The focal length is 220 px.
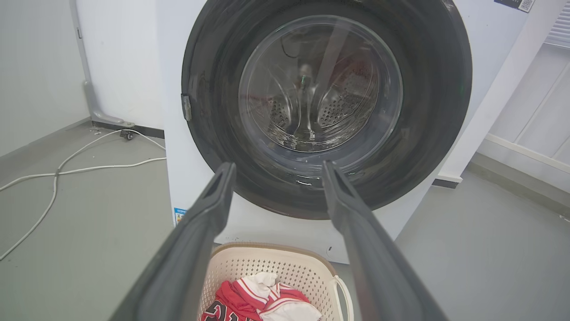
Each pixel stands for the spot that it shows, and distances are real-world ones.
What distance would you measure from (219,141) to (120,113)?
98.1 cm

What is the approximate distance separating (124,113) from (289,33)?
3.552 ft

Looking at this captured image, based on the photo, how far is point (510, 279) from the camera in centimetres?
70.8

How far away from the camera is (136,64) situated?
0.972m

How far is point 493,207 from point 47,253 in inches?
70.64

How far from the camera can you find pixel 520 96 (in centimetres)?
131.7

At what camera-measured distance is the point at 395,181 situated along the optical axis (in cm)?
43.1

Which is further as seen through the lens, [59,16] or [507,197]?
[507,197]

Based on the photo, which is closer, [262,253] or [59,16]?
[262,253]

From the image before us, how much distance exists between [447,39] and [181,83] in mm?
428

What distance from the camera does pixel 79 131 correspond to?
1.078 m

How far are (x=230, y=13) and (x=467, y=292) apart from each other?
3.218ft

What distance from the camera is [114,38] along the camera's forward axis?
923 mm

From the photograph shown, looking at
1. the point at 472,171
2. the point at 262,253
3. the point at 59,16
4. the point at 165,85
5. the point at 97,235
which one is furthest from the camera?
the point at 472,171

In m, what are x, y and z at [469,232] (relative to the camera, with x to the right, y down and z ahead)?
(0.790, 0.335, 0.896)

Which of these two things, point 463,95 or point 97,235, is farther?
point 97,235

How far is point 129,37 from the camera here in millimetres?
916

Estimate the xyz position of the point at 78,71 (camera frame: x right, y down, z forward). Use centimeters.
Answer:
(-93.3, -37.6, 95.9)

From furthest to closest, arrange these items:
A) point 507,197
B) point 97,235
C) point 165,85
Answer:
point 507,197
point 97,235
point 165,85

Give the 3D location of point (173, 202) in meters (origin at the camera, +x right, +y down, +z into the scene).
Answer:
(-0.285, 0.127, 0.564)

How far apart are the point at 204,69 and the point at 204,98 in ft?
0.166

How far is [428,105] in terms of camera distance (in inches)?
14.36

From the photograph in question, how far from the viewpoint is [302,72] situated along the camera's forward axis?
1.395 ft
